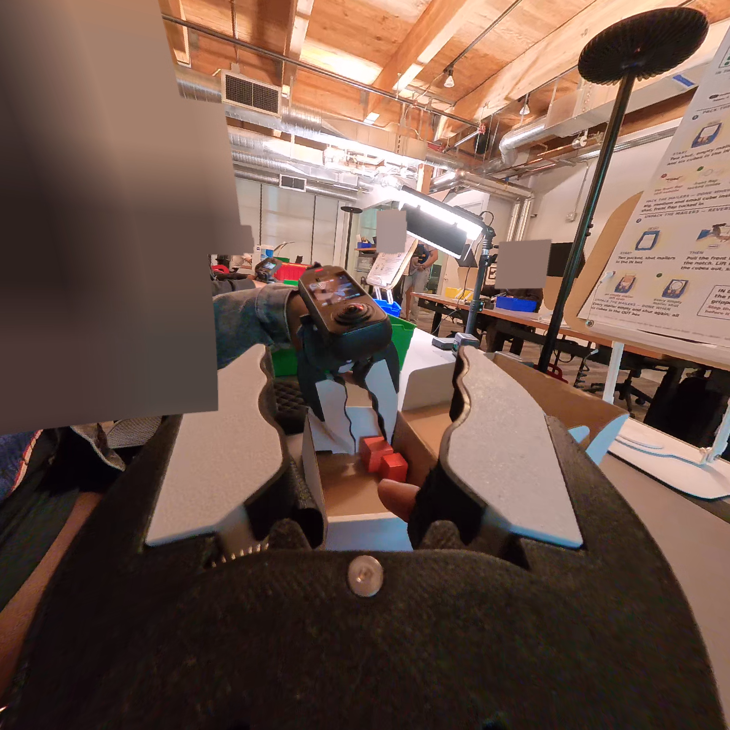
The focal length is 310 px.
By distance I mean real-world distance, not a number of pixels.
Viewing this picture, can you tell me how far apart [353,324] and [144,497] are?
0.485ft

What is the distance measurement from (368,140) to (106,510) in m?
5.382

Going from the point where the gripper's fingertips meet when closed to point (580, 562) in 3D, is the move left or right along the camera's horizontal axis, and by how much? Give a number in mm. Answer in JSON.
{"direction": "right", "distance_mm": 39}

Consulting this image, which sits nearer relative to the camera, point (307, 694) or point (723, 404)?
point (307, 694)

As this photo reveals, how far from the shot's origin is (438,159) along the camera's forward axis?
189.94 inches

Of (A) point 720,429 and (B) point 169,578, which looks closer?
(B) point 169,578

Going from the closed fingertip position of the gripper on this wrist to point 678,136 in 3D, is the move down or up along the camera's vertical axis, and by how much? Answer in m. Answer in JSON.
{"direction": "up", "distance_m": 0.336}

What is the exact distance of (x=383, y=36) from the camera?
135.08 inches

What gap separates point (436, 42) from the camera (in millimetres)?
2934

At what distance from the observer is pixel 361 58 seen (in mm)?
3809

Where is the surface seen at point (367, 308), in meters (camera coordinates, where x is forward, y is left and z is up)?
(0.206, -0.002, 0.038)

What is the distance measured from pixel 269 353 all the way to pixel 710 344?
514mm

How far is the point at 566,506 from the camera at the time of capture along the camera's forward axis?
0.065m

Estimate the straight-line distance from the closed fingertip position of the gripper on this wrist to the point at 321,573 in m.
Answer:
0.104

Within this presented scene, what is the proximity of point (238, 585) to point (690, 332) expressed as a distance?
0.559m

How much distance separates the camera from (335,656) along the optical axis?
0.136ft

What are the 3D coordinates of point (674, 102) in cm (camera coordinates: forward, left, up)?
(352.8, -356.3, 302.9)

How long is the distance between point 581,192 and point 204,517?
6.306 meters

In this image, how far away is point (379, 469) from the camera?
31.7cm

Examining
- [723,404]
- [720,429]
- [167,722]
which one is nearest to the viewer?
[167,722]

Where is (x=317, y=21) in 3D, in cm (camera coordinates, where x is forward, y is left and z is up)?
(334.1, 51.6, 374.3)

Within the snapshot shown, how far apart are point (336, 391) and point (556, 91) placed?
520.0cm

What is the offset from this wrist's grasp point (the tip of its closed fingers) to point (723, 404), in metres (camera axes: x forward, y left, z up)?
(1.329, -1.726, -0.198)

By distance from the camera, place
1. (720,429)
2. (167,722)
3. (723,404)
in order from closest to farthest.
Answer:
1. (167,722)
2. (720,429)
3. (723,404)

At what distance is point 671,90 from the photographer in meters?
2.558

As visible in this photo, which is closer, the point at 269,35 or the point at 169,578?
the point at 169,578

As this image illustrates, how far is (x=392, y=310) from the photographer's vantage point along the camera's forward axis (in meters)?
0.988
